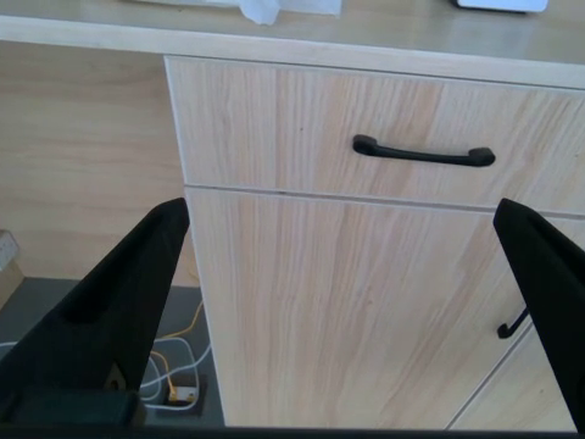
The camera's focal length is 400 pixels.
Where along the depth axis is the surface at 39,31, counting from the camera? 0.29 meters
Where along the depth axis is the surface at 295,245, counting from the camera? 0.42 meters
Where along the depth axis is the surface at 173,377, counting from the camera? 1.13 meters
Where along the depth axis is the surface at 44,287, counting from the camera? 1.32 meters
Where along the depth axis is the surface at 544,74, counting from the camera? 0.28 meters
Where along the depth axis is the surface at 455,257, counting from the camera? 0.42 meters
